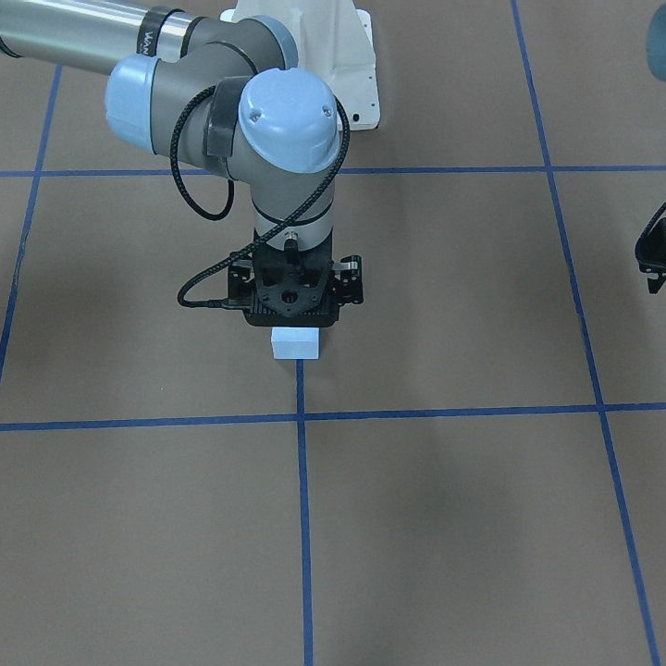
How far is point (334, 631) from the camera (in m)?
0.729
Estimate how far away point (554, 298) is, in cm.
92.9
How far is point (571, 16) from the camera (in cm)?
117.4
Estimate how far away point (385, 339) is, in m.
0.888
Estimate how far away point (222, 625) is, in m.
0.727
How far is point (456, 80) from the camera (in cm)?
109.3
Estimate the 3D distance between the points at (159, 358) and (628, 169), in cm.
78.6
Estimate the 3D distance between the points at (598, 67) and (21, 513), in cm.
113.7
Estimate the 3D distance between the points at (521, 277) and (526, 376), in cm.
15.4
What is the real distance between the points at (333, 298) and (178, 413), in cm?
27.4
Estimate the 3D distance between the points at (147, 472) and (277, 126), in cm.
50.2
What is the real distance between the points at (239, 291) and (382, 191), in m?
0.383
